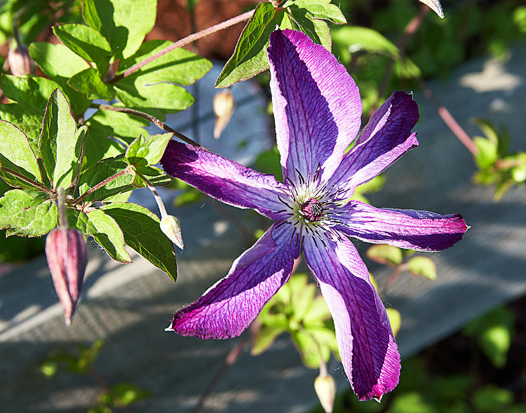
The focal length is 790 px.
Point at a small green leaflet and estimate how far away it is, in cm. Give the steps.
Location: (61, 141)
Edges: (57, 89), (63, 187)
Span in the image = sqrt((63 - 57)^2 + (187 - 89)^2) = 98 px
Physical span: about 2.6 cm
Depth = focal length * physical span / span in the image = 790 * 2.6 / 98 = 21.0 cm
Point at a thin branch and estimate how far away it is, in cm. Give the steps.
Location: (186, 41)
Edges: (110, 82), (253, 10)
Span in the image = sqrt((253 - 110)^2 + (82 - 10)^2) = 160 px
Physical span: about 4.4 cm
Depth = focal length * physical span / span in the image = 790 * 4.4 / 160 = 21.7 cm
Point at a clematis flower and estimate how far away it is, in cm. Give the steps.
Location: (315, 211)
Edges: (301, 33), (359, 398)
Span in the image = sqrt((359 - 301)^2 + (398 - 33)^2) = 370 px
Physical span: about 9.7 cm
Depth = focal length * physical span / span in the image = 790 * 9.7 / 370 = 20.7 cm
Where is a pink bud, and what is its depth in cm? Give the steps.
Location: (66, 266)
Edges: (64, 227), (70, 324)
Span in the image = sqrt((70 - 64)^2 + (324 - 227)^2) = 97 px
Physical span: about 2.4 cm
Depth = focal length * physical span / span in the image = 790 * 2.4 / 97 = 19.5 cm
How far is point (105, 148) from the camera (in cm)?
23.2
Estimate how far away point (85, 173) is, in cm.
20.9
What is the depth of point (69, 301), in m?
0.198
